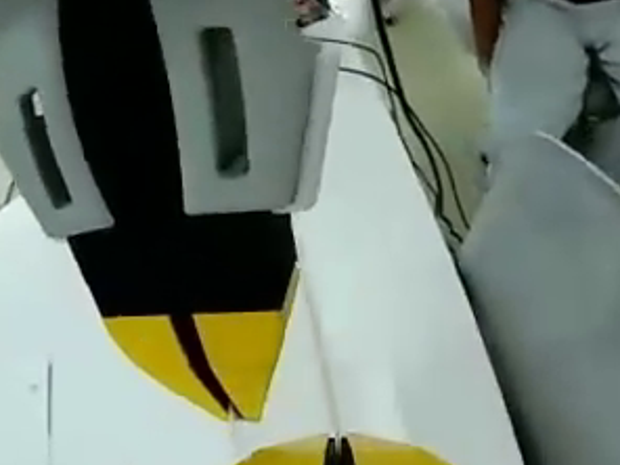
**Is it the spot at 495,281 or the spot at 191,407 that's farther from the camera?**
The spot at 191,407

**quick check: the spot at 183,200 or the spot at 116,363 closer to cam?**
The spot at 183,200

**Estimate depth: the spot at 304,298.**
451 millimetres

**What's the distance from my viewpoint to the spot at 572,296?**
267 millimetres

